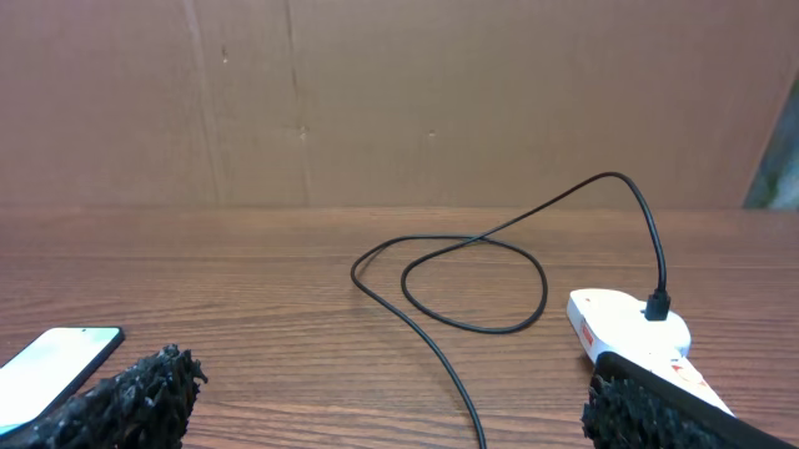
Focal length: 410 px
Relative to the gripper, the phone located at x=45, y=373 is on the left.
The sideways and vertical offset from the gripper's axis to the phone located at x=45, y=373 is 29 cm to the left and 18 cm down.
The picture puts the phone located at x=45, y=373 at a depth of 33 cm.
